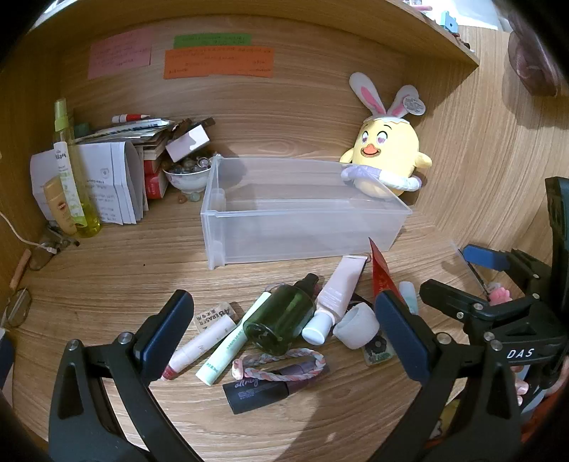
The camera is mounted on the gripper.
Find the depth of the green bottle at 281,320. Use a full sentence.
The z-distance from the camera to the green bottle at 281,320 is 15.5 cm.
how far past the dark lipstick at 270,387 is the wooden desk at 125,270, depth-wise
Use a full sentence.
The extra depth of the wooden desk at 125,270 over the dark lipstick at 270,387 is 9.1 cm.
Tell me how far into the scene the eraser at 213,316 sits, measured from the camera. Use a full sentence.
From the lens, the eraser at 213,316 is about 18.8 cm away.
